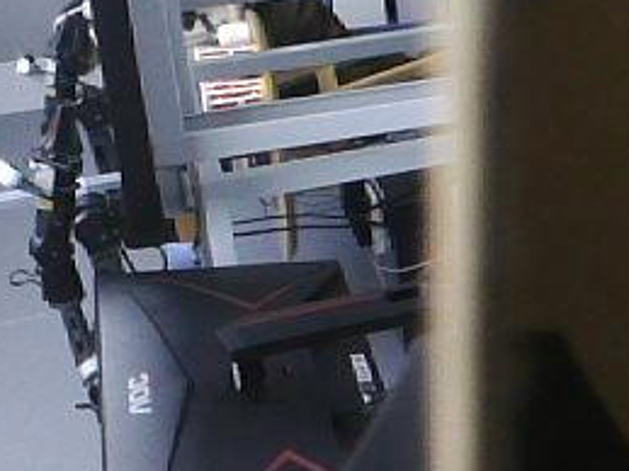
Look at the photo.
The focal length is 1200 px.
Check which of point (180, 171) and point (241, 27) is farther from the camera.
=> point (241, 27)
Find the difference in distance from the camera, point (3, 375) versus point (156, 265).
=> 1.60 meters
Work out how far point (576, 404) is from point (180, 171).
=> 1.96 meters
